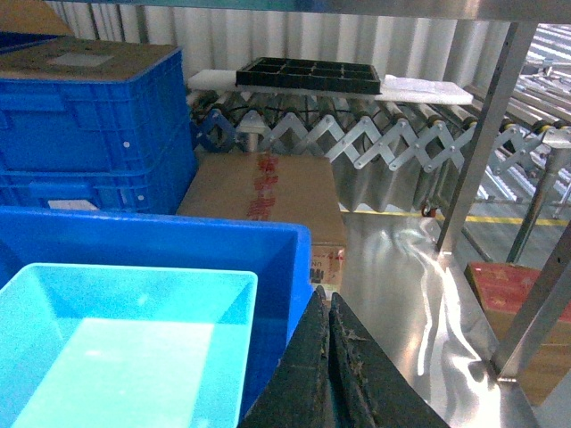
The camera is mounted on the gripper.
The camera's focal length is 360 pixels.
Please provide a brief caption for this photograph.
Bins and cardboard boxes stand among metal equipment in an industrial workspace.

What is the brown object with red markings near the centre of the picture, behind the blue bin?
A cardboard box

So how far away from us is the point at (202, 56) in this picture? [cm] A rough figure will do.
156 centimeters

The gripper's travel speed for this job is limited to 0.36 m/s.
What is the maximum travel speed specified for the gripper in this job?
The maximum travel speed is 0.36 m/s.

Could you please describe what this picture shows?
The picture shows a pale green container beside a dark blue wall in the foreground, with brown boxes, a stack of blue containers and a metal lattice structure behind, and a black gripper at the bottom edge.

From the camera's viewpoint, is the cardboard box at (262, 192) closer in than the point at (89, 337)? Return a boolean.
false

